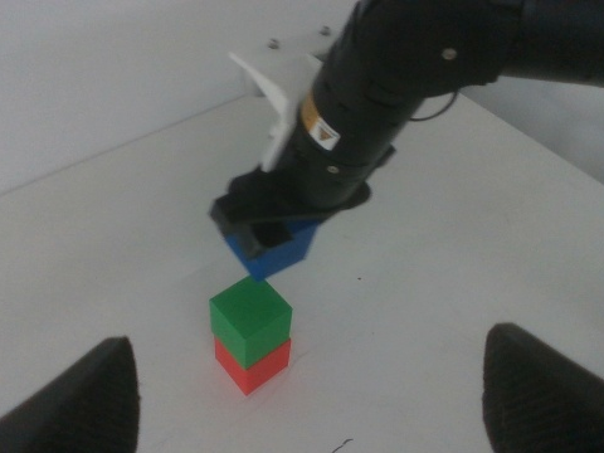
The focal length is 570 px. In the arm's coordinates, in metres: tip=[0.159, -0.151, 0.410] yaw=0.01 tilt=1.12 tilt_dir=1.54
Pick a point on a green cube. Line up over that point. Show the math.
Green cube: pixel (251, 312)
Going straight down, the gripper lands: below the image
Offset right in the image ≈ -0.019 m
Offset up in the image ≈ 0.210 m
Image right, in the arm's axes = (cos(yaw), sin(yaw)) = (cos(0.01), sin(0.01)) = (1.000, 0.010)
Image up, in the arm's axes = (-sin(yaw), cos(yaw)) = (-0.010, 1.000)
Move = offset right × image right + offset up × image up = -0.019 × (1.000, 0.010) + 0.210 × (-0.010, 1.000) = (-0.021, 0.210) m
New position = tip + move = (0.159, -0.151) + (-0.021, 0.210) = (0.138, 0.059) m
Length of the move = √((-0.021)² + 0.210²) = 0.211 m
Lined up before moving (within 0.02 m)? 0.211 ≥ 0.02, so no
